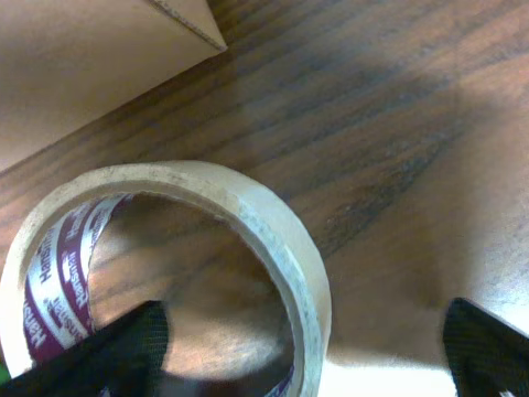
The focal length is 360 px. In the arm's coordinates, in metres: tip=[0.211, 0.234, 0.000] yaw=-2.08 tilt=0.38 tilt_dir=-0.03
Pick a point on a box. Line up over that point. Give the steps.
Box: at (58, 58)
Going straight down, the gripper lands at: (303, 328)
Offset right in the picture ≈ -0.049 m
Offset up in the picture ≈ 0.064 m
Picture right, in the arm's axes = (cos(yaw), sin(yaw)) = (cos(-2.08), sin(-2.08)) = (-0.487, -0.873)
Picture up, in the arm's axes = (-sin(yaw), cos(yaw)) = (0.873, -0.487)
Move = offset right × picture right + offset up × picture up = -0.049 × (-0.487, -0.873) + 0.064 × (0.873, -0.487) = (0.080, 0.012) m
New position = tip + move = (0.211, 0.234) + (0.080, 0.012) = (0.291, 0.246) m
Length of the move = √(0.080² + 0.012²) = 0.081 m
Already lined up (within 0.02 m)? 0.081 ≥ 0.02, so no
